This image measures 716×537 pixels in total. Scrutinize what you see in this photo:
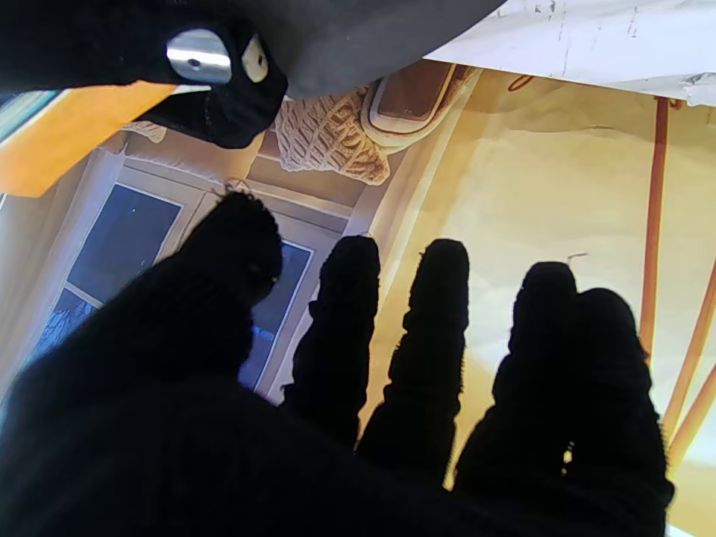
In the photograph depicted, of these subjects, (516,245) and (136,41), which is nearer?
(136,41)

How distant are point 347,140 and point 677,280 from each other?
44.1cm

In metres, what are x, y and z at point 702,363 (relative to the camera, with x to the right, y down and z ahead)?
(0.336, 0.093, 0.379)

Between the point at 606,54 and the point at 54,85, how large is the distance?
0.43m

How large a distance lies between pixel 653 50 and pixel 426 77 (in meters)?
0.29

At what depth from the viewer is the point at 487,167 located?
0.51m

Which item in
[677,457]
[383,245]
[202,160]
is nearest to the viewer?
[677,457]

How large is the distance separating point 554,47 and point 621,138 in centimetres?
14.9

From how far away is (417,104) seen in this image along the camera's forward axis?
22.28 inches

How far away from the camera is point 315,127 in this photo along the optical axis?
24.66 inches

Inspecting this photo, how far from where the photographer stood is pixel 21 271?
2.810 ft

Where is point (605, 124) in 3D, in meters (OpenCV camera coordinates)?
(0.292, -0.169, 0.468)

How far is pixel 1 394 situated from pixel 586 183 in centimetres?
104.9

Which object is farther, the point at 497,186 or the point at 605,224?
the point at 497,186

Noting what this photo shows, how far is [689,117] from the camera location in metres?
0.44

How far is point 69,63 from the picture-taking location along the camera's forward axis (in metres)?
0.10

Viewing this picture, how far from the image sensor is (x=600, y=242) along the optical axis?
43.8 centimetres

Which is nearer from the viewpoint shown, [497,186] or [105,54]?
[105,54]

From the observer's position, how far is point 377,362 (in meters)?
0.51

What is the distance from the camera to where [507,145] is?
50.8cm

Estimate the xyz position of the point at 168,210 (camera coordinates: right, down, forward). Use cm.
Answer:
(-32.3, -9.9, 71.3)

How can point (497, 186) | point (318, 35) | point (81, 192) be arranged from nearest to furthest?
point (318, 35), point (497, 186), point (81, 192)

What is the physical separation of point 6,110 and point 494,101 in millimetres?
522
